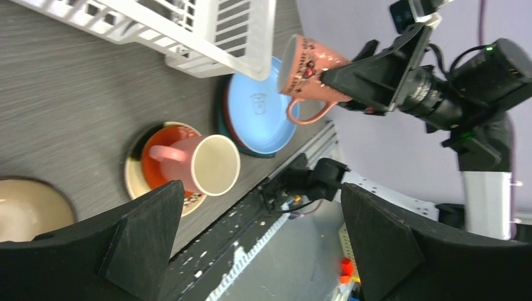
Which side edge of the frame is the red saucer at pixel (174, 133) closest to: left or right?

Left.

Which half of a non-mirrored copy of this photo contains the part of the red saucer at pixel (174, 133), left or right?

Left.

